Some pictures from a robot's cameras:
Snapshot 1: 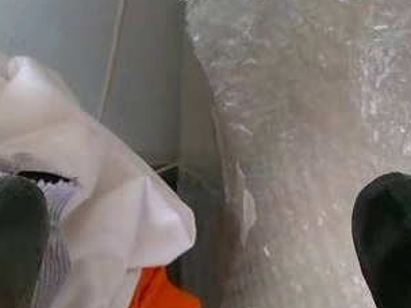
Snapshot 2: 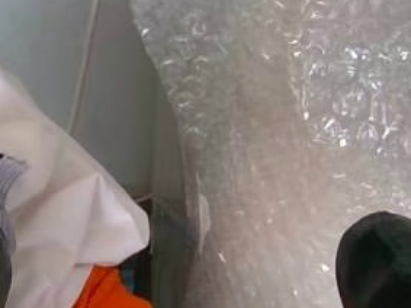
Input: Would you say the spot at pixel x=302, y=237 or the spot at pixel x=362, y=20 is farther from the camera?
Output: The spot at pixel x=302, y=237
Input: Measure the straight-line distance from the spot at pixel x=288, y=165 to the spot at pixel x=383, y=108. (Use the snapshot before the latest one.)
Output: 2.1 in
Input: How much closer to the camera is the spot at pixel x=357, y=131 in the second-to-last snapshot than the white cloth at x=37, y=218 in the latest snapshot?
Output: 1.5 in
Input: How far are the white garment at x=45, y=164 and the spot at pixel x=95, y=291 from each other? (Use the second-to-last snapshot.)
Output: 1.9 in
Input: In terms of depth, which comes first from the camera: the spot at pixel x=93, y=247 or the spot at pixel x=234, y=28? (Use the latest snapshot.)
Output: The spot at pixel x=234, y=28
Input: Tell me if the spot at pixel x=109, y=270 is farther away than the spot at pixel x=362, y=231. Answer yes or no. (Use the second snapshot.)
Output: Yes
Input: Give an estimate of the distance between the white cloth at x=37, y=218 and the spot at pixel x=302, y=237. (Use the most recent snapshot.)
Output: 4.0 in
